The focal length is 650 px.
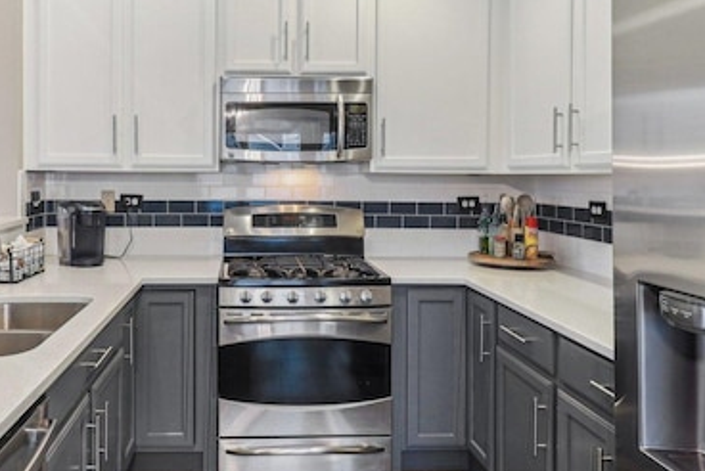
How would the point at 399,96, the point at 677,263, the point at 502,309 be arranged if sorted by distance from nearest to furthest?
the point at 677,263 < the point at 502,309 < the point at 399,96

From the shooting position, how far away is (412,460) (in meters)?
3.07

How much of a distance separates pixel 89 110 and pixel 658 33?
7.86ft

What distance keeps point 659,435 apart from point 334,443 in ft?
5.14

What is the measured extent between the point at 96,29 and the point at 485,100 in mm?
1893

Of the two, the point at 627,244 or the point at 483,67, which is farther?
the point at 483,67

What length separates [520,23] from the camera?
120 inches

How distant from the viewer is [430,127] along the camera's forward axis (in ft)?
10.6

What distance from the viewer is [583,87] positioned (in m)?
2.48

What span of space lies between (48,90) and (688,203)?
2.63 meters

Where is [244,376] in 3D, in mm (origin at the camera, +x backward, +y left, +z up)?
(-2749, 460, -584)

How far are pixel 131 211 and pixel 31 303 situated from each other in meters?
1.13

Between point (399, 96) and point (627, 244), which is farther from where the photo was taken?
point (399, 96)

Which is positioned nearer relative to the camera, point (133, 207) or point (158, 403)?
point (158, 403)

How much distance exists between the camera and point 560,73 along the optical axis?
266cm

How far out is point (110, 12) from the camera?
114 inches

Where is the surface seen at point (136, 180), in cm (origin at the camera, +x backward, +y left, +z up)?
(-325, 111, 28)

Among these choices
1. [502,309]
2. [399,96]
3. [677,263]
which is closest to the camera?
[677,263]

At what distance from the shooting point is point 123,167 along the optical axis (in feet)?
9.78

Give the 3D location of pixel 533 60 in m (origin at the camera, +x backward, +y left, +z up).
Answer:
(-2.91, -0.77, 0.76)

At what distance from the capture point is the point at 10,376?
1.40 meters

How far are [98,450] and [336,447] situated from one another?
108 centimetres

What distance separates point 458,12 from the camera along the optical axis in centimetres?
319
